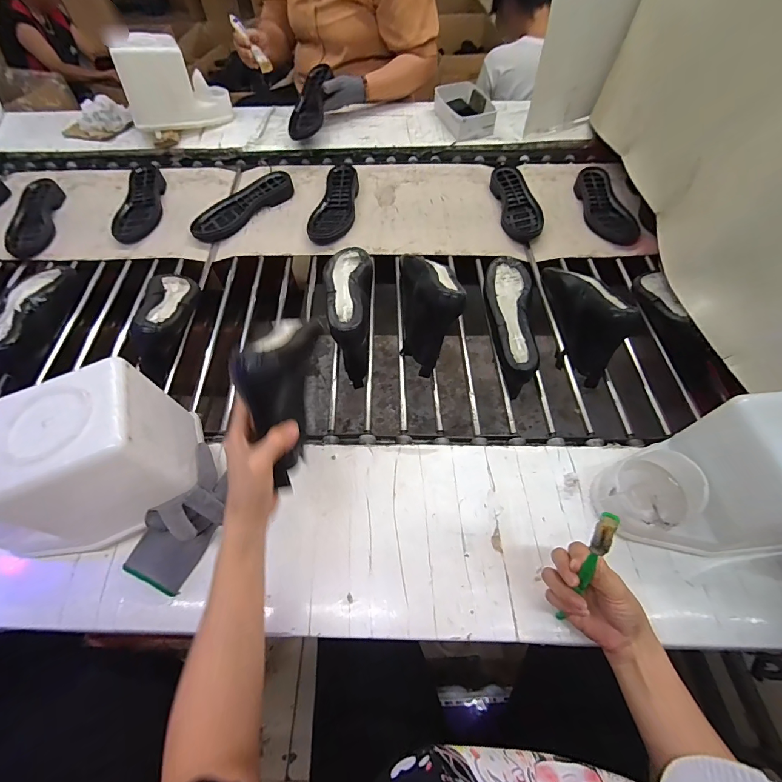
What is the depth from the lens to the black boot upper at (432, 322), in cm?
63.0
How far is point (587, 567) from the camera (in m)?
0.358
